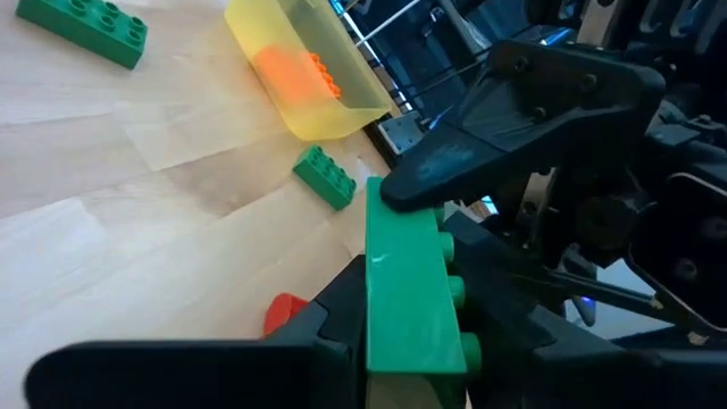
With only the camera's flash lighting them and equally reflective surfaces, which should I tell someone will look brighter, the green block at column 412, row 328 or the green brick at column 316, row 168? The green block.
If the gripper ignored the item closer to the image's top edge, which of the green brick at column 316, row 168 or the green block at column 412, row 328 would it pick? The green block.
